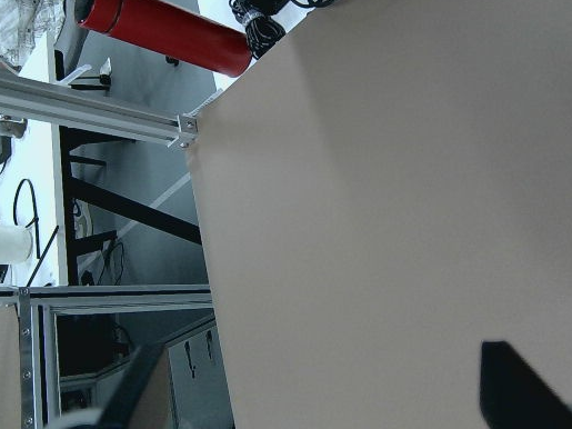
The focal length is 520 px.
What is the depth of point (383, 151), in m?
0.479
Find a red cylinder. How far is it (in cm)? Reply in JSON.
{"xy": [159, 22], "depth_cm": 62.4}
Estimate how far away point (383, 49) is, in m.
0.496
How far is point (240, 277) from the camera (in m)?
0.609
